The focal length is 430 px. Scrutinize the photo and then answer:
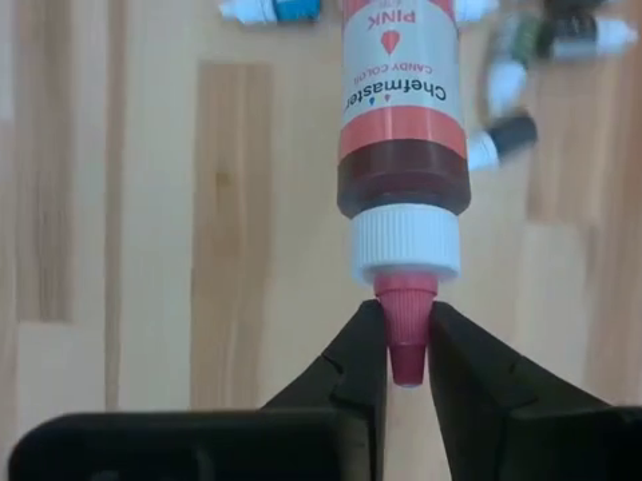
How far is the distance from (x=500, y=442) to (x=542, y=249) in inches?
7.87

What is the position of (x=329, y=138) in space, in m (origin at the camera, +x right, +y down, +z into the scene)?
(0.005, -0.053, 0.227)

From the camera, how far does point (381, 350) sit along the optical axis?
7.7cm

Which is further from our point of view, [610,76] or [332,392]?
[610,76]

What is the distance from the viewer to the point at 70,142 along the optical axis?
0.23m

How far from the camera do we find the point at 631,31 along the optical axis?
0.21m

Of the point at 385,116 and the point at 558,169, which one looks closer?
the point at 385,116

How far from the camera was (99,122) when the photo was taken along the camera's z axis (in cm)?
22.8

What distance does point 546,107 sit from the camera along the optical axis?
0.733ft

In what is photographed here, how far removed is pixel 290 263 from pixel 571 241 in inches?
6.14

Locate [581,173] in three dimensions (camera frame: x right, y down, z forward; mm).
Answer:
(144, -37, 226)

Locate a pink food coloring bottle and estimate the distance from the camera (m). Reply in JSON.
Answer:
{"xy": [401, 120], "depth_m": 0.102}

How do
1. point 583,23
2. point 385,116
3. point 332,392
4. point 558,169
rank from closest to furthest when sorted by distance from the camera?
point 332,392
point 385,116
point 583,23
point 558,169

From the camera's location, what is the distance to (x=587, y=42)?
0.671 feet

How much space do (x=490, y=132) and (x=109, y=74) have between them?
0.19 meters

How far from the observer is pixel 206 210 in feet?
0.76

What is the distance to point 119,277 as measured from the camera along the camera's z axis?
9.26 inches

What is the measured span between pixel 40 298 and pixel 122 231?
55mm
